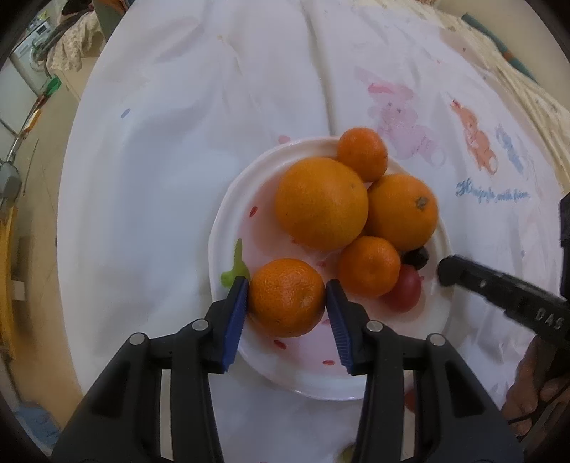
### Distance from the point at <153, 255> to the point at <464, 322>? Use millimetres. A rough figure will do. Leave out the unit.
277

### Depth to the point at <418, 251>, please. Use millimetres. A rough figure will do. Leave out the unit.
153

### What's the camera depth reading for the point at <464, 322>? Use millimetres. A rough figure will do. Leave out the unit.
151

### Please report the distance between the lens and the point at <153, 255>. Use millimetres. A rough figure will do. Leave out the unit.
121

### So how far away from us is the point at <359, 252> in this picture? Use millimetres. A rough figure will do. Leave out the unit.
134

